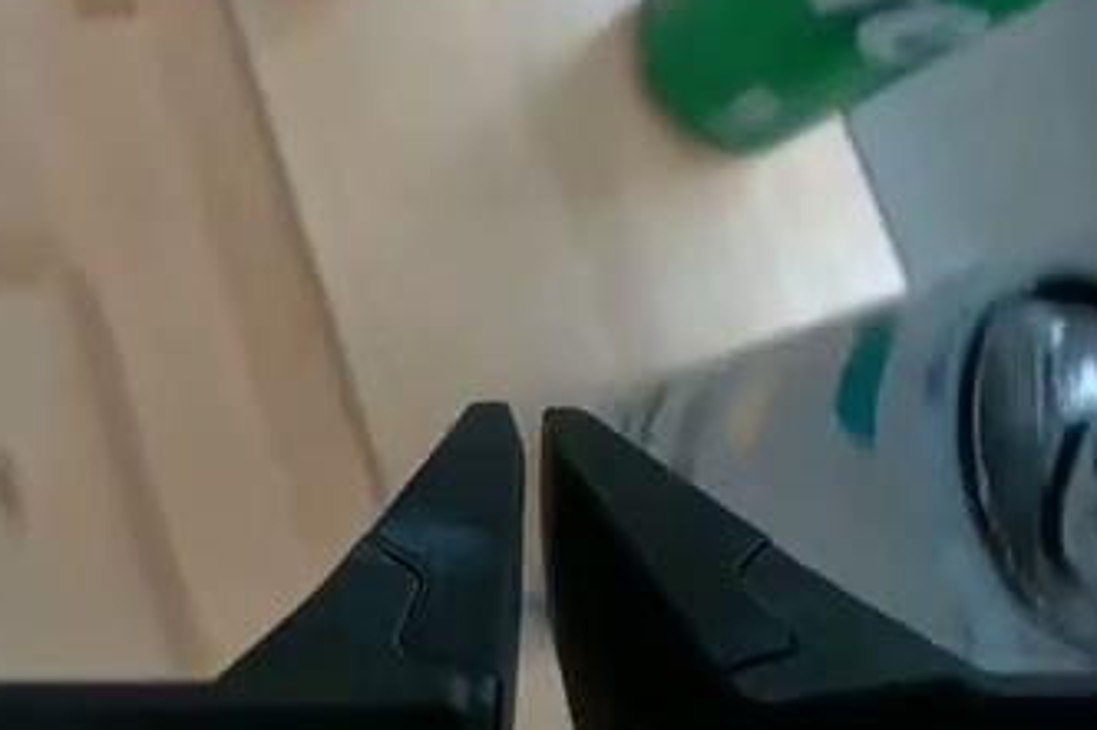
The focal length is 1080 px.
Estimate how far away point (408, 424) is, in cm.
26.7
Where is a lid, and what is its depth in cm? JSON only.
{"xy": [1075, 417], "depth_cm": 14.1}
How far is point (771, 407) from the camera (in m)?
0.167
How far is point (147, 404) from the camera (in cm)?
38.3
